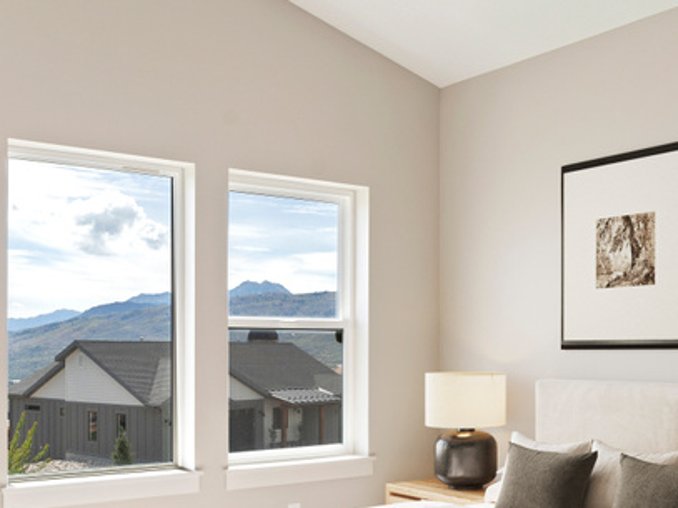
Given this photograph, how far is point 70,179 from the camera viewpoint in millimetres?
4178

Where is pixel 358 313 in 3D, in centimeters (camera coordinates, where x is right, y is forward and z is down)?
(10, 502, 34)

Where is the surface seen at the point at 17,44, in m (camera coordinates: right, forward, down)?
(-1.37, 3.92, -0.88)

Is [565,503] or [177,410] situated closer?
[565,503]

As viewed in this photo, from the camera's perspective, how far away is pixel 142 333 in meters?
4.33

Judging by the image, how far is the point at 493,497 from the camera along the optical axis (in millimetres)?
3881

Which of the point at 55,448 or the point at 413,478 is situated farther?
the point at 413,478

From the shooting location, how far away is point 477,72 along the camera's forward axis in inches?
203

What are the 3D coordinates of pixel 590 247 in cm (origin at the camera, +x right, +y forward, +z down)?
(121, 451, -2)

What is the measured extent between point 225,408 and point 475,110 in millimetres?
2161

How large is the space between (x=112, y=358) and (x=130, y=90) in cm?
124

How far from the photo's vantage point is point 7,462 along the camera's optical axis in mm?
3761

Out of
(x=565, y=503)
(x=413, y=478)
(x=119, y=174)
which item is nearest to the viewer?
(x=565, y=503)

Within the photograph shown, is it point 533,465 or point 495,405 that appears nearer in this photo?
point 533,465

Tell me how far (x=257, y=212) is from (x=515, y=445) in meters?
1.83

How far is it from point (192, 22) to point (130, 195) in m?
0.87

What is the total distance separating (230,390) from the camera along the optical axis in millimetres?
4500

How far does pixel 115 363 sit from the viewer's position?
4.22 meters

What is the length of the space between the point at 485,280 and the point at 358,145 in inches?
39.6

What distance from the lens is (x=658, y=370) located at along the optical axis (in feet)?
13.7

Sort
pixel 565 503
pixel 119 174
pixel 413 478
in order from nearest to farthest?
pixel 565 503 < pixel 119 174 < pixel 413 478

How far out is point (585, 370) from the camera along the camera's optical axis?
4.49 metres

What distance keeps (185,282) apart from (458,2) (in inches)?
73.0
